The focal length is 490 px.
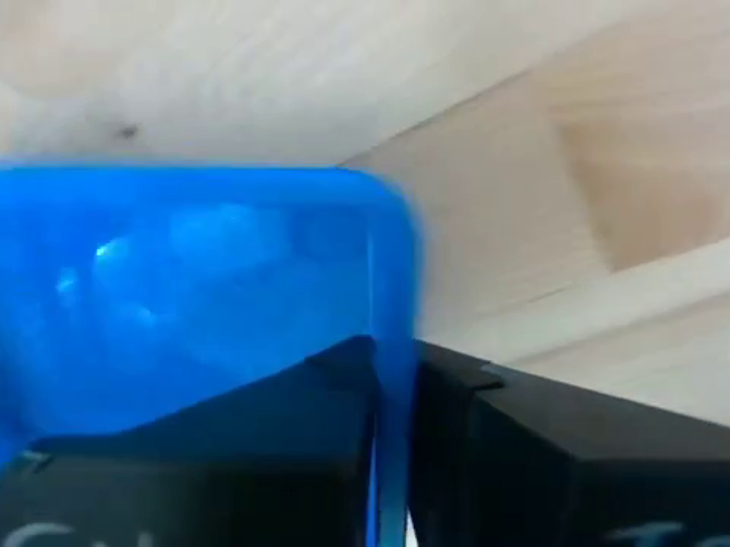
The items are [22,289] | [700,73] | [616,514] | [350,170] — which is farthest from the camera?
[22,289]

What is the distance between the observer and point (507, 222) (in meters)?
0.11

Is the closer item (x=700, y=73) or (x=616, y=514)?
(x=616, y=514)

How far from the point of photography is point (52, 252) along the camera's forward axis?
0.440ft

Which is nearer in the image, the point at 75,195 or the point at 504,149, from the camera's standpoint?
the point at 504,149

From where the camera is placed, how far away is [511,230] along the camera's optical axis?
4.20 inches

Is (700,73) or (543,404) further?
(700,73)

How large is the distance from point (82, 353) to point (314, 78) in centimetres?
11.0

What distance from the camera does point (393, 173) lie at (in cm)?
10.8

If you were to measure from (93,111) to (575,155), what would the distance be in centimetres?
11.3

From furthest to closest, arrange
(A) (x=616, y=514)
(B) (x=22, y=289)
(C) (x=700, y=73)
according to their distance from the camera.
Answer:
1. (B) (x=22, y=289)
2. (C) (x=700, y=73)
3. (A) (x=616, y=514)

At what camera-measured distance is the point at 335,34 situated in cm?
9.9

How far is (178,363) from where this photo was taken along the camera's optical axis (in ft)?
0.46

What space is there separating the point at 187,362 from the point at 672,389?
0.12 metres

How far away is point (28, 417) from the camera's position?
0.525ft

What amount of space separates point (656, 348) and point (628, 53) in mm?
61

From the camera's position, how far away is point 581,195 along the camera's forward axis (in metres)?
0.10

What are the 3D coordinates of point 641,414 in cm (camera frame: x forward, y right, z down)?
(5.6, 3.0, 1.6)

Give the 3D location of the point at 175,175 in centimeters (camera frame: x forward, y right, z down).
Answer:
(12.0, -4.7, -2.4)

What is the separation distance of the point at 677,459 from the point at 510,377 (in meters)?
0.03

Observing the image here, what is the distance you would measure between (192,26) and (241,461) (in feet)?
0.33

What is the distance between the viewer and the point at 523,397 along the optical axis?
6.2 cm

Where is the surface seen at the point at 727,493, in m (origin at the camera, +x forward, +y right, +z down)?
(0.041, 0.029, 0.018)
